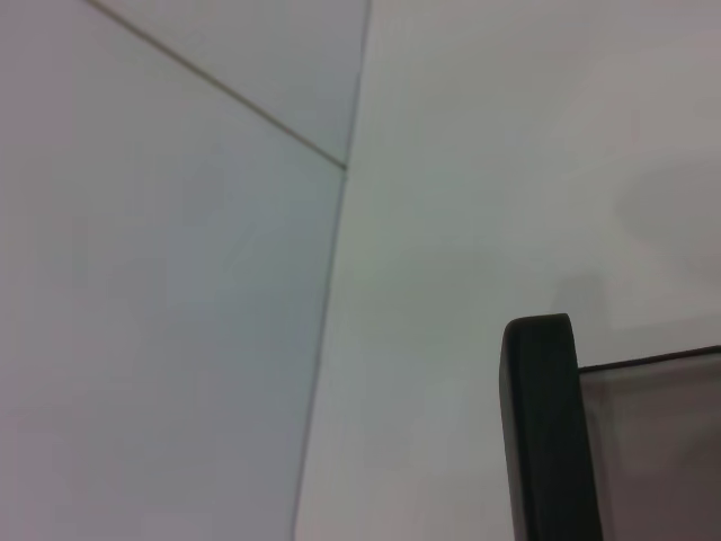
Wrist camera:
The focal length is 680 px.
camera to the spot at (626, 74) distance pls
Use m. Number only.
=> 0.332
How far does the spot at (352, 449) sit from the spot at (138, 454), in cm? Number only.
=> 11.2
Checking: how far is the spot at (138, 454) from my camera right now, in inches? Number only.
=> 12.3
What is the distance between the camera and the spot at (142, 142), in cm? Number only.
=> 34.3
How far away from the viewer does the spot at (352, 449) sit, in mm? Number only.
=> 369
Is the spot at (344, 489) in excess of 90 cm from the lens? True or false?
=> false
